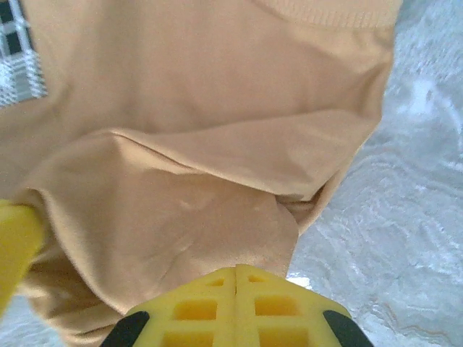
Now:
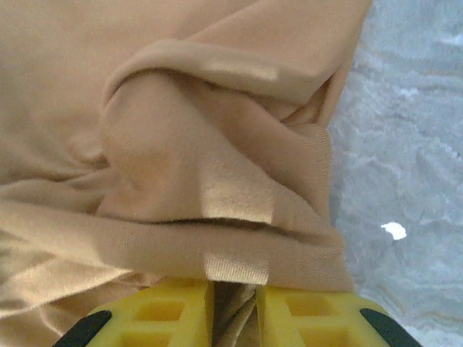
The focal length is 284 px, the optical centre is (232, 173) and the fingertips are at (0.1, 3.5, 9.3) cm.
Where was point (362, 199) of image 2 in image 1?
[383, 247]
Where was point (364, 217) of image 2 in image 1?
[383, 258]
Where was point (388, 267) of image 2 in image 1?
[392, 292]
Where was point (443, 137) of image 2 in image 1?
[436, 218]
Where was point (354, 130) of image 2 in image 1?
[385, 204]
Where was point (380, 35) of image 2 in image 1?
[410, 152]
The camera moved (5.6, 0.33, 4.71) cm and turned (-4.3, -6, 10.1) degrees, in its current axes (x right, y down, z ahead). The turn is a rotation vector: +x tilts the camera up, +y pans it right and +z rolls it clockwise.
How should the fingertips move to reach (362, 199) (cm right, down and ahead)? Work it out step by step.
Match in image 1: (383, 247)
Lens distortion: small
Without the rotation = (383, 247) rotated by (4.3, 6, -10.1) degrees = (431, 197)
Shift in x = 431 - 362 = 69 px
Pixels from centre = 431 - 232 = 199 px
Depth = (focal length · move right - pixels from centre · move ahead) / shift = (284 · 5.6 - 199 · 4.71) / 69 = (1590.4 - 937.29) / 69 = 653.11 / 69 = 9.5 cm
Right of the camera = (x - centre x) · depth / focal length = (362 - 232) · 9.5 / 284 = 4.3 cm
Down from the camera = (y - centre y) · depth / focal length = (199 - 173) · 9.5 / 284 = 0.9 cm
Offset = (right, down, depth) - fingertips = (4.3, 0.9, 9.5) - (0.1, 3.5, 9.3) = (4.2, -2.6, 0.2) cm
If I closed now, would that point be between the fingertips? no
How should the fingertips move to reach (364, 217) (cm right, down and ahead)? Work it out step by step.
Match in image 1: (383, 258)
Lens distortion: small
Without the rotation = (383, 258) rotated by (4.3, 6, -10.1) degrees = (432, 209)
Shift in x = 432 - 364 = 68 px
Pixels from centre = 432 - 232 = 200 px
Depth = (focal length · move right - pixels from centre · move ahead) / shift = (284 · 5.6 - 200 · 4.71) / 68 = (1590.4 - 942) / 68 = 648.4 / 68 = 9.5 cm
Right of the camera = (x - centre x) · depth / focal length = (364 - 232) · 9.5 / 284 = 4.4 cm
Down from the camera = (y - centre y) · depth / focal length = (217 - 173) · 9.5 / 284 = 1.5 cm
Offset = (right, down, depth) - fingertips = (4.4, 1.5, 9.5) - (0.1, 3.5, 9.3) = (4.3, -2.0, 0.2) cm
If I closed now, would that point be between the fingertips? maybe
